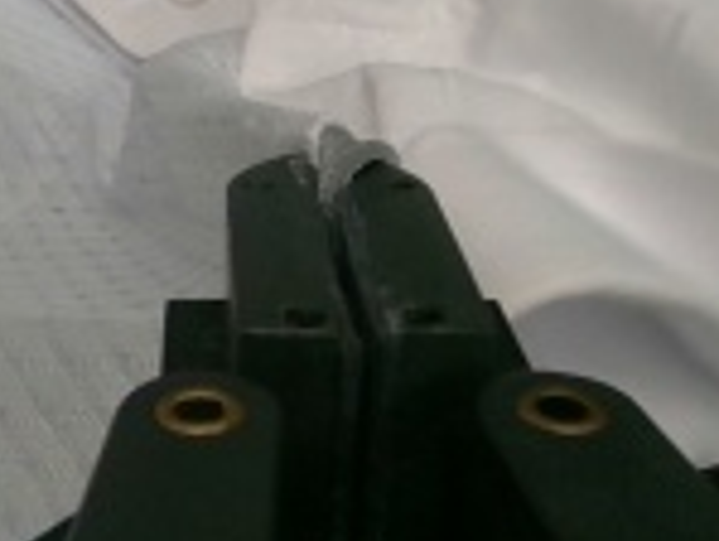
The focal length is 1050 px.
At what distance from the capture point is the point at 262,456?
69 mm

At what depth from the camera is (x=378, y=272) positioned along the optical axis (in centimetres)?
8.7

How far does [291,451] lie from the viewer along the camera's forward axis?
0.082 metres

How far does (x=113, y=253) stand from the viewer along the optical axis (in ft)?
0.703

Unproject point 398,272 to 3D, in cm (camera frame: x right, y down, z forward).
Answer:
(0.3, 0.0, 8.7)

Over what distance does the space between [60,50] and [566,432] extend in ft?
0.651

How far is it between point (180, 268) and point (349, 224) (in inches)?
4.91

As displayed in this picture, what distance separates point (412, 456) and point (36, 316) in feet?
0.457

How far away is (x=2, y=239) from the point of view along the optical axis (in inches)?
8.22

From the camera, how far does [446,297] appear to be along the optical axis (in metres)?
0.084

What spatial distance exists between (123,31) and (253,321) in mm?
186

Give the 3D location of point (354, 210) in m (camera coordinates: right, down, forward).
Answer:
(-0.001, -0.006, 0.098)

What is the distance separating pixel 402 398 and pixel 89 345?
0.135 meters

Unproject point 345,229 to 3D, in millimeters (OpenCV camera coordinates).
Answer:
(-2, -4, 99)

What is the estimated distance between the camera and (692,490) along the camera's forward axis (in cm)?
6.8

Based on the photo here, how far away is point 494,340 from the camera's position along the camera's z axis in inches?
3.18

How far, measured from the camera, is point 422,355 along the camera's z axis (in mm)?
79
